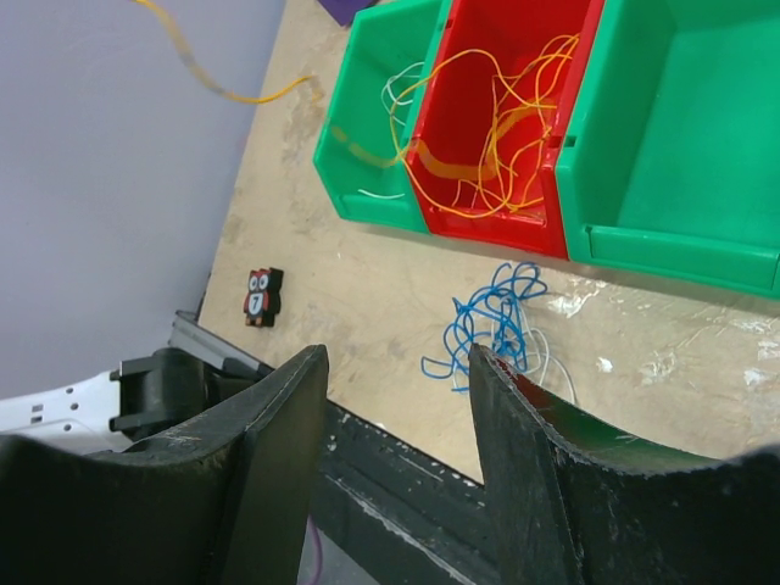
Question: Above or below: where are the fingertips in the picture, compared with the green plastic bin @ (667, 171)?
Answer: The fingertips appear below the green plastic bin @ (667, 171) in the picture.

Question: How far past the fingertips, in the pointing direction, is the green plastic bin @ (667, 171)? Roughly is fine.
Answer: About 17 cm.

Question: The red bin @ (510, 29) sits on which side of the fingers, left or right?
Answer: I'd say right.

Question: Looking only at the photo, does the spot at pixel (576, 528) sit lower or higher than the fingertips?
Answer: In the photo, the spot at pixel (576, 528) appears lower than the fingertips.

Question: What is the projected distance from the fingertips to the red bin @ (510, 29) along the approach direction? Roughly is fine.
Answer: Looks like 31 cm.

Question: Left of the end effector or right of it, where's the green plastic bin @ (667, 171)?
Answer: Right.

